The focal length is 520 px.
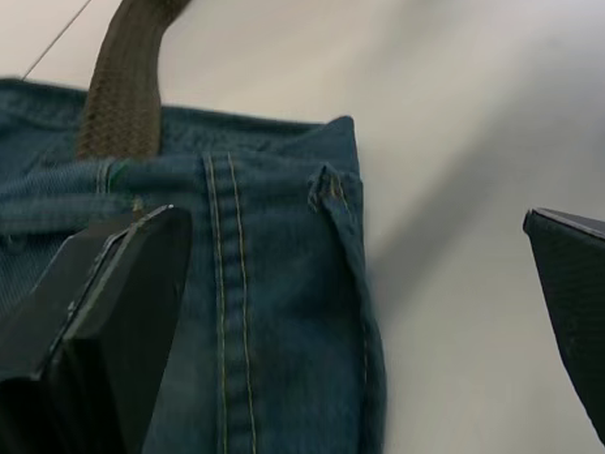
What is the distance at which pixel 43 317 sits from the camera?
6.1cm

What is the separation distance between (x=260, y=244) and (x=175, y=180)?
36 mm

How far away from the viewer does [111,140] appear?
0.199 m

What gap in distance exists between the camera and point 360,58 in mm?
227

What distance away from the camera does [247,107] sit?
216 millimetres

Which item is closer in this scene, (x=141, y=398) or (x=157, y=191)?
(x=141, y=398)

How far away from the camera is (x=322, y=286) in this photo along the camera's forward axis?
0.160 m

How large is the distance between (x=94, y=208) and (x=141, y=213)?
0.287 ft

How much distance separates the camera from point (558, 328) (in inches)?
3.54

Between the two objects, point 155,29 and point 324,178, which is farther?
point 155,29

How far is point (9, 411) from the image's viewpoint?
0.056m

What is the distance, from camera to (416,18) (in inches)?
9.32

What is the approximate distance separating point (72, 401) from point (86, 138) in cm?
16.0

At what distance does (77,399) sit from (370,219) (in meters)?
0.130

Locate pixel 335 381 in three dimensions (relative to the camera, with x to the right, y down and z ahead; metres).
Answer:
(0.009, 0.043, 0.146)

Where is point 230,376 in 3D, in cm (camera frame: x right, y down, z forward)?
(-2.0, 4.2, 14.7)

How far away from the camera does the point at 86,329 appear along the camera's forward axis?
6.0 cm

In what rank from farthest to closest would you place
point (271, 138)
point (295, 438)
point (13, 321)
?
point (271, 138), point (295, 438), point (13, 321)

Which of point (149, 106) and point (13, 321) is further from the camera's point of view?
point (149, 106)

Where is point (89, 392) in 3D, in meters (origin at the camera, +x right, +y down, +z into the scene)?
(-0.026, 0.020, 0.063)

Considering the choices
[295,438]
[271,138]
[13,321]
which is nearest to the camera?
[13,321]

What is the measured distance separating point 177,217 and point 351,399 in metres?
0.078
